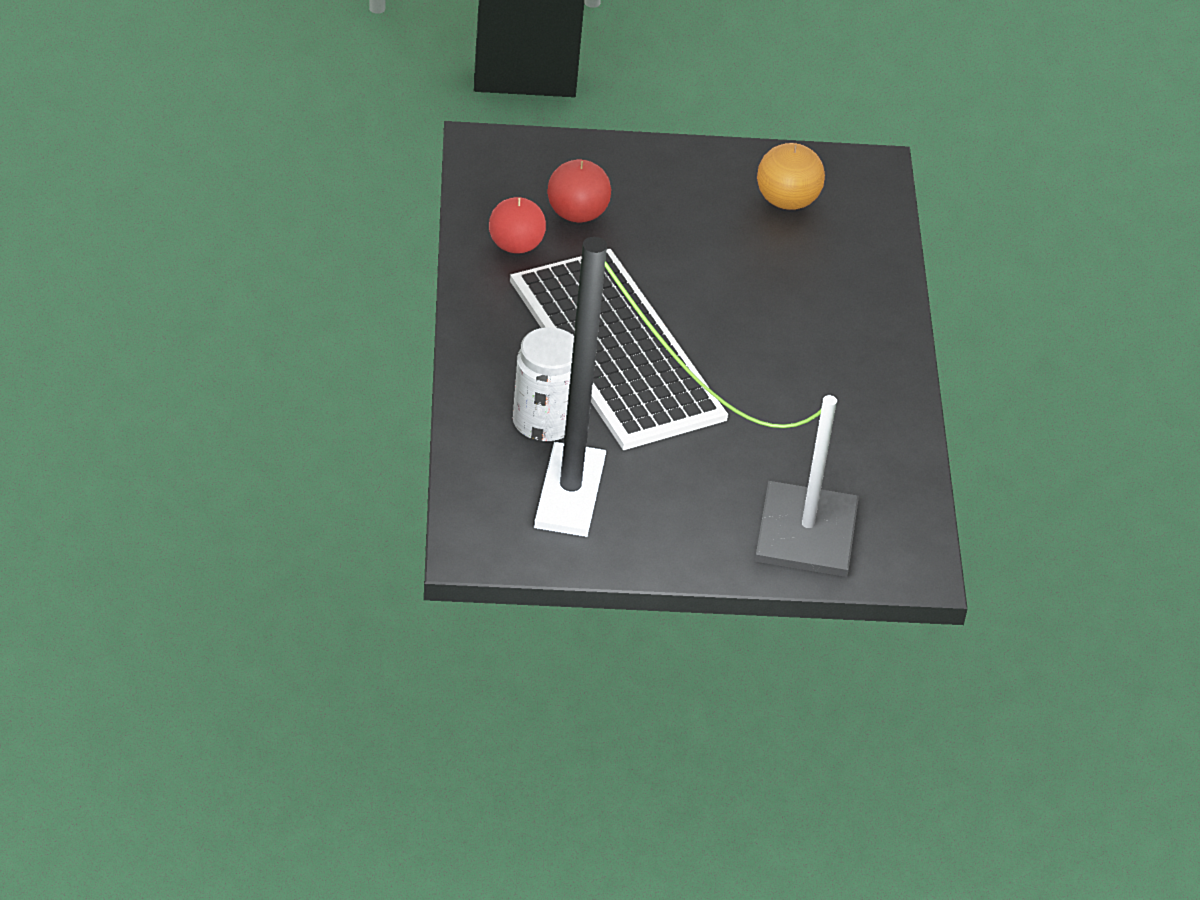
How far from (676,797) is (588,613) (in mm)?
351

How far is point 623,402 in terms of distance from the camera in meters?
3.514

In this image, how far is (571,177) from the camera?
145.89 inches

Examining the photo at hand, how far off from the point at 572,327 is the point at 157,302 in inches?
57.15

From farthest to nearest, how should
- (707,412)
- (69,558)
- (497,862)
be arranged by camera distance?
1. (69,558)
2. (497,862)
3. (707,412)

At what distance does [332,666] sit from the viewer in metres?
4.381

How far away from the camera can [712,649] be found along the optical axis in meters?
4.459

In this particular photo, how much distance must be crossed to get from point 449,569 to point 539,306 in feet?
1.376

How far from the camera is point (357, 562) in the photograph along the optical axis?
14.850 feet

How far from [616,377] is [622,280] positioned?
16.6cm

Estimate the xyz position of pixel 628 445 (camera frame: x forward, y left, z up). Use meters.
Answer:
(3.476, -0.032, 0.005)

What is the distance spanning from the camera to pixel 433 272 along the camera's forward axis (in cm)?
498.8

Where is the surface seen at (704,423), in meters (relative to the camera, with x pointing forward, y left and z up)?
(3.509, -0.117, 0.030)

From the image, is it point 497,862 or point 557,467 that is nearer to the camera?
point 557,467

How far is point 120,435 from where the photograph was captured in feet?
15.332

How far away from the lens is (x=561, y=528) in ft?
11.075

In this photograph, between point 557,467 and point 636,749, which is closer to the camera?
point 557,467
